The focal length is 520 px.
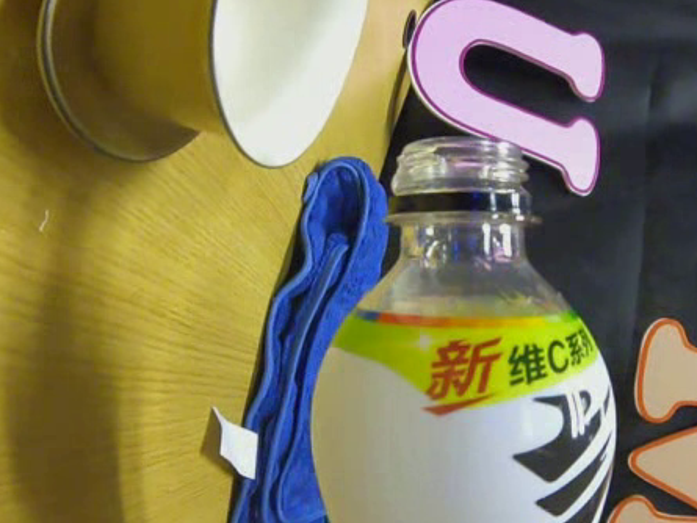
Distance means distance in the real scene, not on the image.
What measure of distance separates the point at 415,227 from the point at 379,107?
1.707ft

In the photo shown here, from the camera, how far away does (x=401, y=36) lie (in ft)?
1.94

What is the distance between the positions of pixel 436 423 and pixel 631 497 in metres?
0.55

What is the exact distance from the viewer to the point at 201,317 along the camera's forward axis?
10.30 inches

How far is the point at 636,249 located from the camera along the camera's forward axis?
1.753 feet

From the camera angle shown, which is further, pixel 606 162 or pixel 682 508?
pixel 606 162

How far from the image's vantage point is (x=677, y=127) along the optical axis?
58.2 centimetres

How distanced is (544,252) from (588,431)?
1.739ft

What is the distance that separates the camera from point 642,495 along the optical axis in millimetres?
435

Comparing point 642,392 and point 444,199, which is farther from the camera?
point 642,392

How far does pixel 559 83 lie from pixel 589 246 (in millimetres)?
294

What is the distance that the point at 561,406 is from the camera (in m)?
0.07

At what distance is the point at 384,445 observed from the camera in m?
0.07

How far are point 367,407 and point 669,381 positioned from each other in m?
0.55

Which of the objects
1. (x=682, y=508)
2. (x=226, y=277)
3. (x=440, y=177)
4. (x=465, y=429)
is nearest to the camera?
(x=465, y=429)

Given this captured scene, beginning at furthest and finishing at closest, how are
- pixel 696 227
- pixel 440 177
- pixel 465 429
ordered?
pixel 696 227
pixel 440 177
pixel 465 429

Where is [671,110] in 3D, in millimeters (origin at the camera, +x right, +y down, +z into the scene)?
(443, -275, 595)

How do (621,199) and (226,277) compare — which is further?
(621,199)

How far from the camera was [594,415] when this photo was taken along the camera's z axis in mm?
71

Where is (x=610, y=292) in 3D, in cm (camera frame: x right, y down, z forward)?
(30.0, 3.3, 52.3)

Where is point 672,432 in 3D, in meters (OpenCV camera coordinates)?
(0.366, 0.216, 0.453)

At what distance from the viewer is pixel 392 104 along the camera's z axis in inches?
24.54

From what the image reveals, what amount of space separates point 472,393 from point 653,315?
0.55 m
